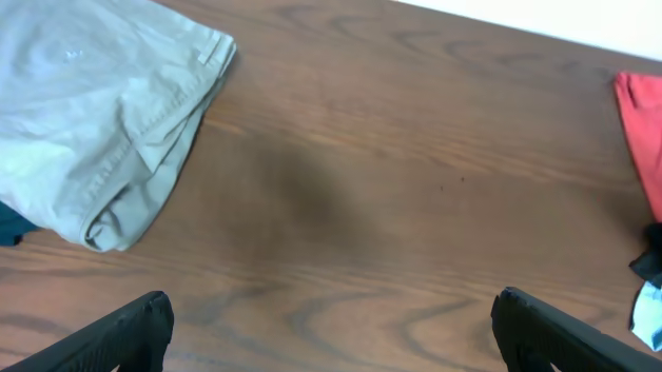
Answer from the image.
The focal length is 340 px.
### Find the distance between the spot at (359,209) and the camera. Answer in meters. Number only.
0.421

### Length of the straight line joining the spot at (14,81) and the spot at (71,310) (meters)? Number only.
0.237

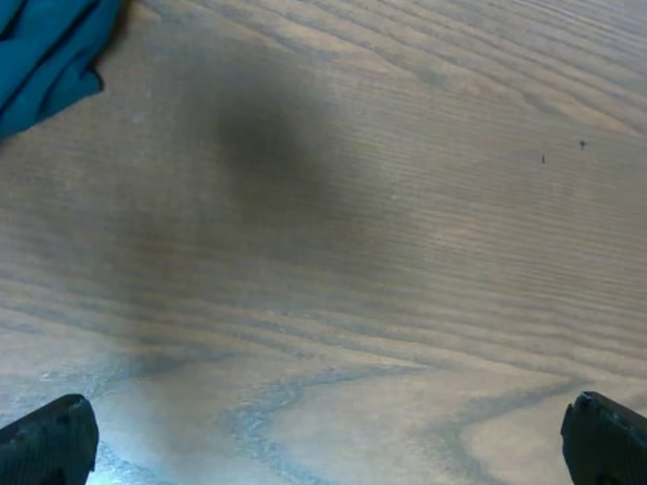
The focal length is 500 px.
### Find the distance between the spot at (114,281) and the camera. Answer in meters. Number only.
0.248

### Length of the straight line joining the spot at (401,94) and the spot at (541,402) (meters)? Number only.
0.207

